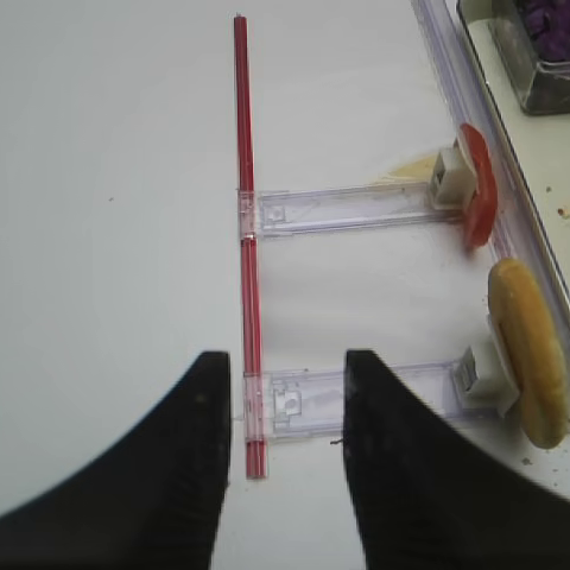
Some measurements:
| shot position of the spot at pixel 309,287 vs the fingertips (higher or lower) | higher |
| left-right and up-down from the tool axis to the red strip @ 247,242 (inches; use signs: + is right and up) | (-0.9, -2.6) |
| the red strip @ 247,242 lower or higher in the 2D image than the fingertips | higher |
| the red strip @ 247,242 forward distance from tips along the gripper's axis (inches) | 10.6 |
